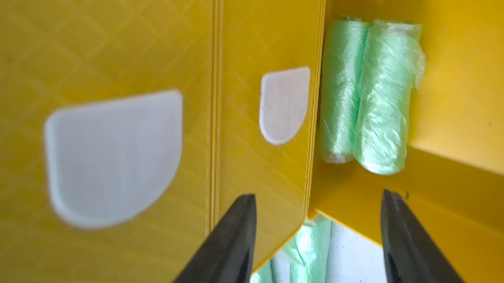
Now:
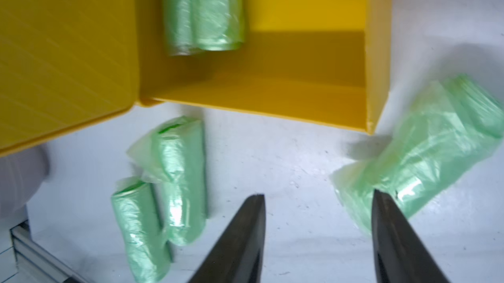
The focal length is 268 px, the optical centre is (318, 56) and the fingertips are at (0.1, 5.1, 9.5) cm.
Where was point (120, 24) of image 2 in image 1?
[306, 154]
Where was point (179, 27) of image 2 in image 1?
[338, 136]
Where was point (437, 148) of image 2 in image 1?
out of view
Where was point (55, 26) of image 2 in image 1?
[270, 173]
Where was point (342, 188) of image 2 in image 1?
out of view
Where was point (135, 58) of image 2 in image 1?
[311, 180]
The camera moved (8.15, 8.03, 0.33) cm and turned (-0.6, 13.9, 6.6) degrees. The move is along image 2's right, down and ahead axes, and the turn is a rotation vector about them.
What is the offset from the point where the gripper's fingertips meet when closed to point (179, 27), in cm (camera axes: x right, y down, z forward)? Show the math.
Same point in image 1: (338, 136)
Lens distortion: small
With the camera's turn undone = (338, 136) rotated by (0.6, -13.9, -6.6) degrees = (282, 134)
Parallax in y = 134 - 27 = 107 px
Pixels from centre = 134 - 56 = 78 px
Depth = (focal length × move down - pixels from centre × move ahead) / parallax = (268 × 8.03 - 78 × 0.33) / 107 = (2152.04 - 25.74) / 107 = 2126.3 / 107 = 19.9 cm
Right of the camera ≈ -10.3 cm
Down from the camera ≈ -2.0 cm
Offset = (right, down, depth) - fingertips = (-10.3, -2.0, 19.9) - (0.1, 5.1, 9.5) = (-10.4, -7.1, 10.4) cm
Between the fingers? no
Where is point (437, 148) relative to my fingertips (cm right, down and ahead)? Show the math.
Same point in image 1: out of view, so can't triangulate
Depth by eye ≈ 15.0 cm
Right of the camera ≈ 6.7 cm
Down from the camera ≈ 4.8 cm
Offset = (right, down, depth) - fingertips = (6.7, 4.8, 15.0) - (0.1, 5.1, 9.5) = (6.6, -0.3, 5.5) cm
Between the fingers? no
